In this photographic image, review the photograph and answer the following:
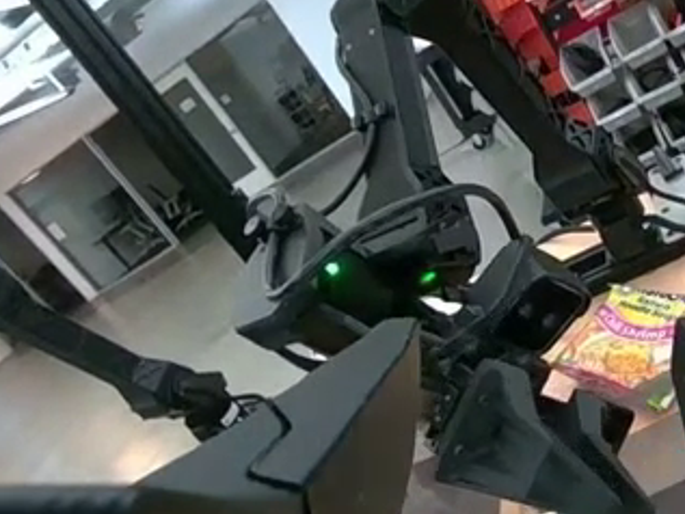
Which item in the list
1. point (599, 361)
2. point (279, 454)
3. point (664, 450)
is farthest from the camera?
point (599, 361)

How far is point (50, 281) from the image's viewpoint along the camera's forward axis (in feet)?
18.653

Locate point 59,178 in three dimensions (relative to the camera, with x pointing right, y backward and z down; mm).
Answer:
(-2036, -5596, -591)

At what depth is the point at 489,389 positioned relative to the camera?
30.0cm

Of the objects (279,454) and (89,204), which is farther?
(89,204)

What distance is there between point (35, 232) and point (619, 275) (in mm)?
5519

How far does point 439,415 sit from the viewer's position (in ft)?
1.021

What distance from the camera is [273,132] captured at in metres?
5.698

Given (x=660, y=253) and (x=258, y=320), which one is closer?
(x=258, y=320)

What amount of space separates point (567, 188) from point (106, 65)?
481 millimetres

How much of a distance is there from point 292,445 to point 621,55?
2.310m

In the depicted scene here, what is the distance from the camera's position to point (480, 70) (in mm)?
591

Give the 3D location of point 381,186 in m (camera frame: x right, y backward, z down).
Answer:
(0.027, -0.462, -0.046)

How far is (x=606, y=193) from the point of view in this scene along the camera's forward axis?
0.660m

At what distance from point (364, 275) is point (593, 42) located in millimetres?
2087

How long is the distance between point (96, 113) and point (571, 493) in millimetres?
5707

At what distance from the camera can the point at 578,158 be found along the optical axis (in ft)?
2.091

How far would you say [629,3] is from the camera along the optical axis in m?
2.041

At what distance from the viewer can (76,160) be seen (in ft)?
18.323

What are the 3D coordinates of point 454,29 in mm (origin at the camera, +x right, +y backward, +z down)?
(93, -566, -189)

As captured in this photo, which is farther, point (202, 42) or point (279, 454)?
point (202, 42)

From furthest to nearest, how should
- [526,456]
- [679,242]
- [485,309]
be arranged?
1. [679,242]
2. [485,309]
3. [526,456]

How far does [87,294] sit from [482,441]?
228.74 inches
